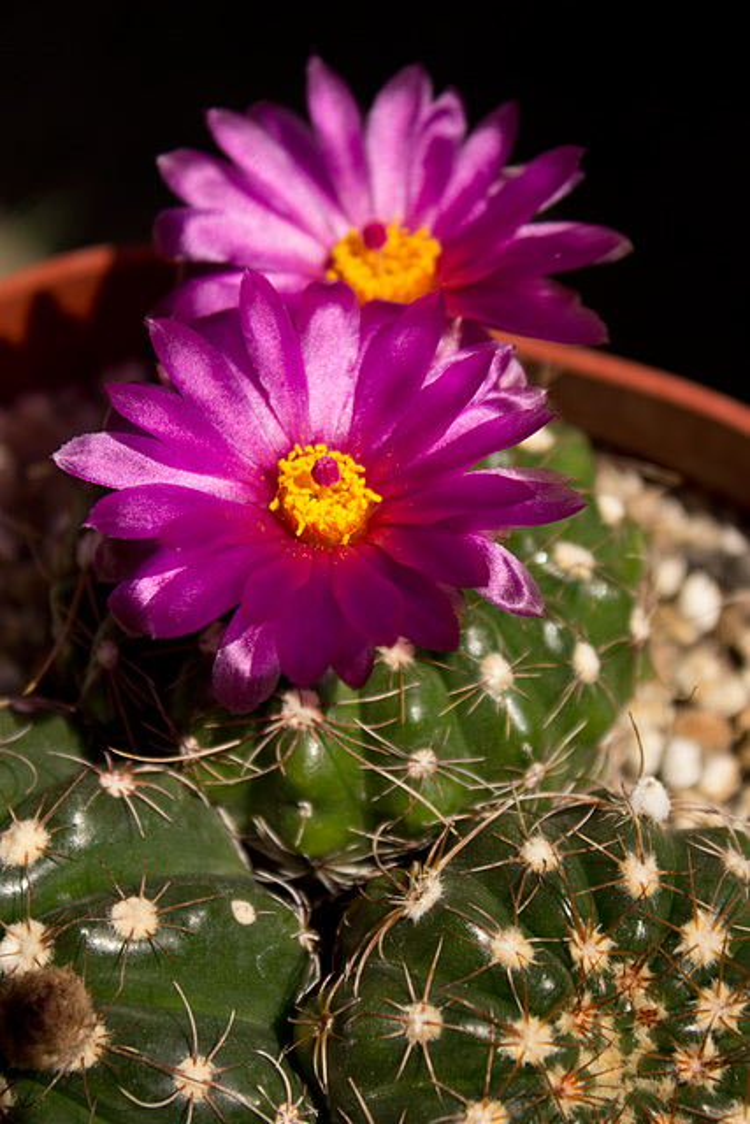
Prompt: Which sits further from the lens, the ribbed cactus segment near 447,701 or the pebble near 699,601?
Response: The pebble is the more distant one.

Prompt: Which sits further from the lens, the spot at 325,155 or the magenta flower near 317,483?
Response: The spot at 325,155 is the more distant one.

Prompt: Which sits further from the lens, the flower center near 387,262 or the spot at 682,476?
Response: The spot at 682,476 is the more distant one.

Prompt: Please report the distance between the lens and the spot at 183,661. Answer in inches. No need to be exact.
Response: Approximately 6 inches.

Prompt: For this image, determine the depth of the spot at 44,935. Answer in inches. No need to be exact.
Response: Roughly 6 inches.

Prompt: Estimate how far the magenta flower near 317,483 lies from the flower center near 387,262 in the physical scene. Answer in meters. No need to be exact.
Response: That's roughly 0.03 meters.

